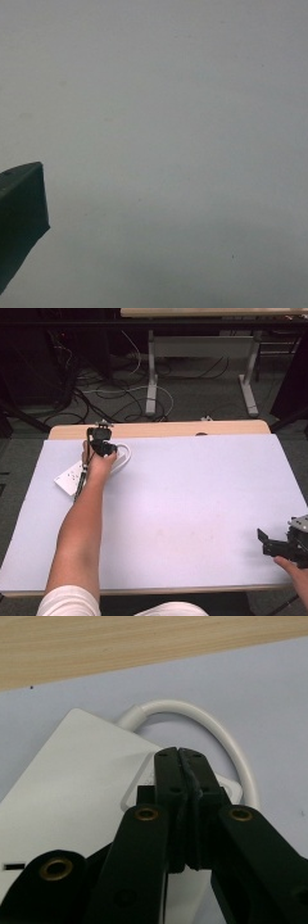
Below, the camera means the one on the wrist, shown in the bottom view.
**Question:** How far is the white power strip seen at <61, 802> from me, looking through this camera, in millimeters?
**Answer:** 112

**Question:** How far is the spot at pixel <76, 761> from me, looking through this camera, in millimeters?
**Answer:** 120

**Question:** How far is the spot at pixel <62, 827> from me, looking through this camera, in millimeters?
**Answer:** 109

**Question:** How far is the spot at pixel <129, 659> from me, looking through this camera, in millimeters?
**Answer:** 201

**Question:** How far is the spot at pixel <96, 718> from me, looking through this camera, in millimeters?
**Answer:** 129

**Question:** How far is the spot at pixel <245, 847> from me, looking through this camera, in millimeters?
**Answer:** 63

